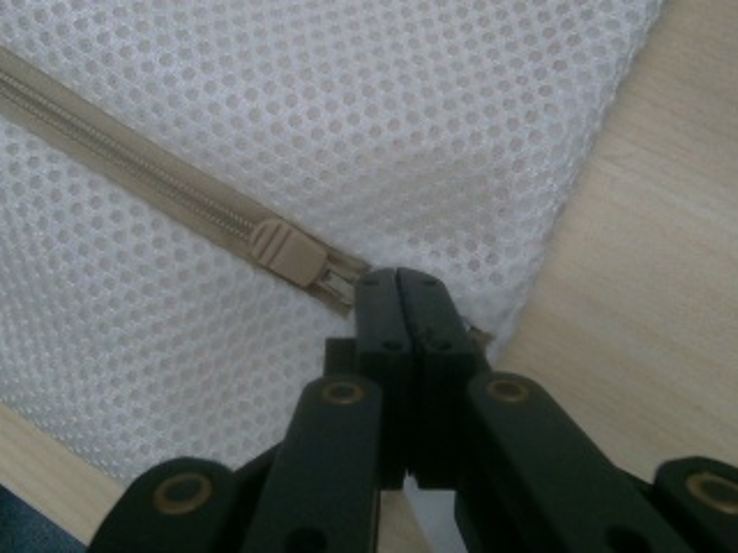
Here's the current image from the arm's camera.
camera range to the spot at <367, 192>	0.108 meters.
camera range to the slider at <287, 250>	0.097 meters.
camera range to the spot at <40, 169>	0.120 meters.
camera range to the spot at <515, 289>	0.110 meters.
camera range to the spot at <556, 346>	0.113 meters.
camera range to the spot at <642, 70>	0.108 meters.
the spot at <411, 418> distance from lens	0.073 meters.
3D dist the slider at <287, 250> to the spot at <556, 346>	0.063 meters.
